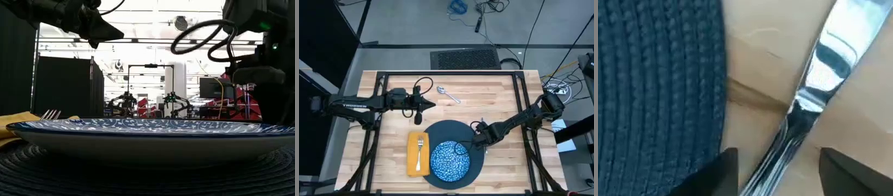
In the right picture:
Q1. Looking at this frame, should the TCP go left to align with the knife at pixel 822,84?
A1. No

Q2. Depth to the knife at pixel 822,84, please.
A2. 0.104 m

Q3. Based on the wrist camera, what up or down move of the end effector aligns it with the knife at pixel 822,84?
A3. 0.029 m up

